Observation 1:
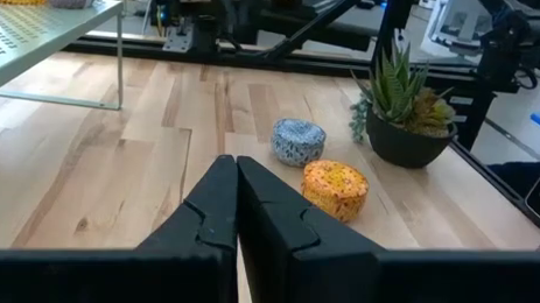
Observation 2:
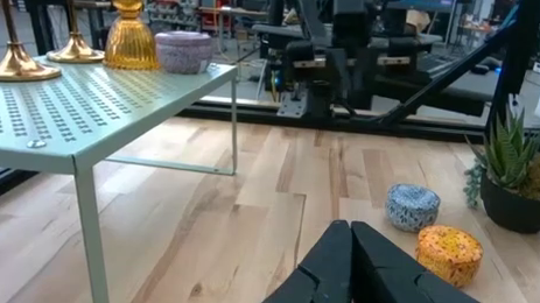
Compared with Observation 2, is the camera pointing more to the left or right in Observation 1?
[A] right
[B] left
[A] right

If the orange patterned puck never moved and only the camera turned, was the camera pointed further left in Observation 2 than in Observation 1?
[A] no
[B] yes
[B] yes

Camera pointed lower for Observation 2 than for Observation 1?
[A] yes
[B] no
[B] no

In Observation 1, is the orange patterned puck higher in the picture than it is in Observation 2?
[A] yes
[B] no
[A] yes

